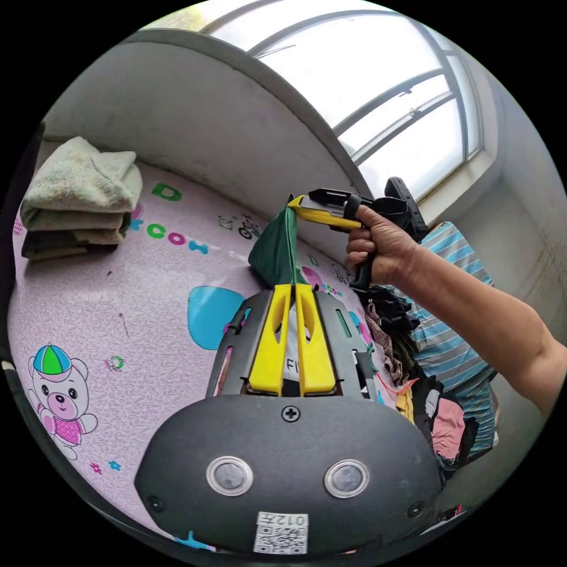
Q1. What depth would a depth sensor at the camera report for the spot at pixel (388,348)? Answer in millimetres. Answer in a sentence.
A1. The range from the camera to the spot at pixel (388,348) is 870 mm.

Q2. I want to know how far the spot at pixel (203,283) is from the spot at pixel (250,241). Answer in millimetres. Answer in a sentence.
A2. The Euclidean distance from the spot at pixel (203,283) to the spot at pixel (250,241) measures 304 mm.

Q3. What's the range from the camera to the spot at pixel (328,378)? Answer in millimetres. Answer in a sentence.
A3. The estimated depth of the spot at pixel (328,378) from the camera is 64 mm.

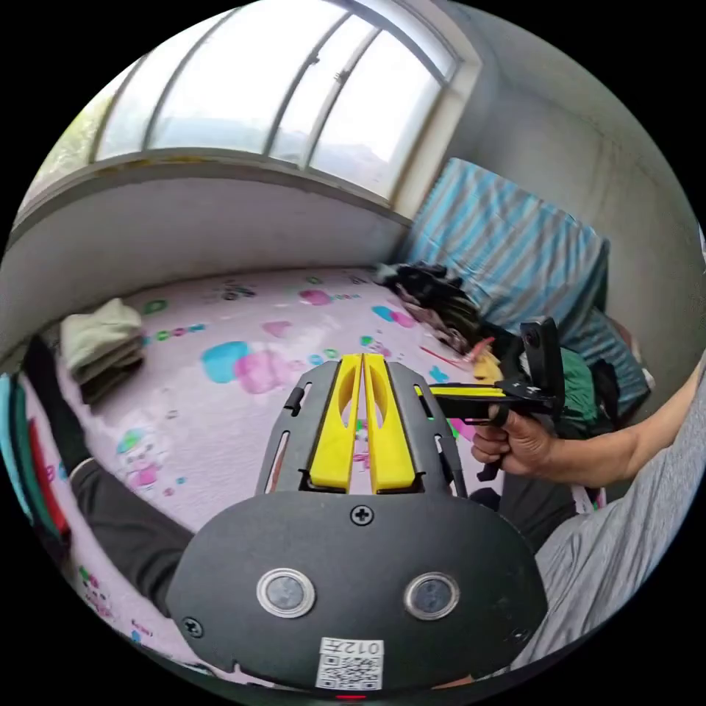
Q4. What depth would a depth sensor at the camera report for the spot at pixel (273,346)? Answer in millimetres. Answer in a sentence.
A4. The range from the camera to the spot at pixel (273,346) is 642 mm.

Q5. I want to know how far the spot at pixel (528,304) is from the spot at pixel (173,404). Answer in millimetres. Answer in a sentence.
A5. The Euclidean distance from the spot at pixel (528,304) to the spot at pixel (173,404) measures 1762 mm.

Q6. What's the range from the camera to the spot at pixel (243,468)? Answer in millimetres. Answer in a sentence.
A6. The estimated depth of the spot at pixel (243,468) from the camera is 361 mm.

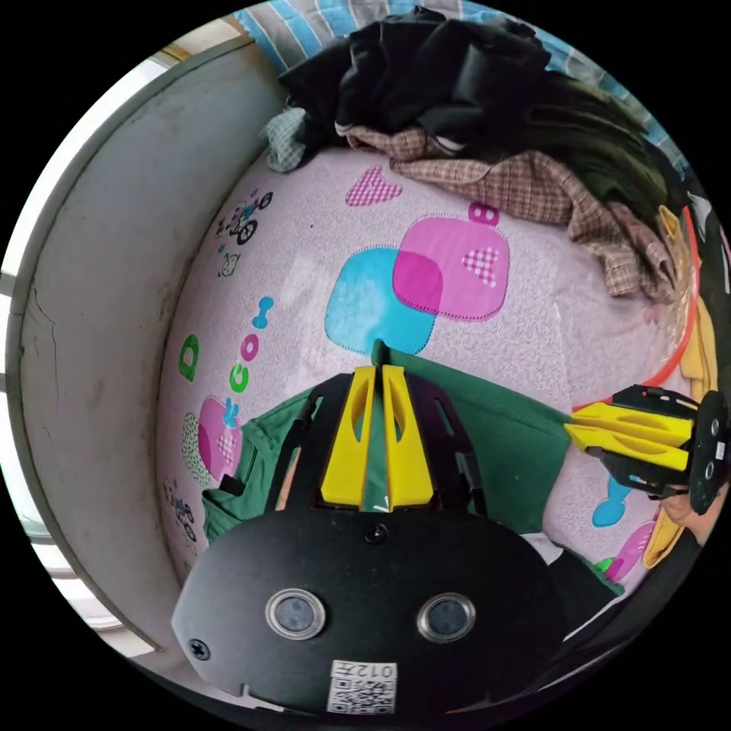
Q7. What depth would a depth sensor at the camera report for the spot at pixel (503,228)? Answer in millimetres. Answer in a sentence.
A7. The range from the camera to the spot at pixel (503,228) is 193 mm.

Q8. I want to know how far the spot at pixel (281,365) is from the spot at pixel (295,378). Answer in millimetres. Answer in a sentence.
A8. The Euclidean distance from the spot at pixel (281,365) to the spot at pixel (295,378) measures 31 mm.

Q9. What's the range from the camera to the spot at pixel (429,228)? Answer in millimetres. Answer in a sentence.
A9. The estimated depth of the spot at pixel (429,228) from the camera is 221 mm.

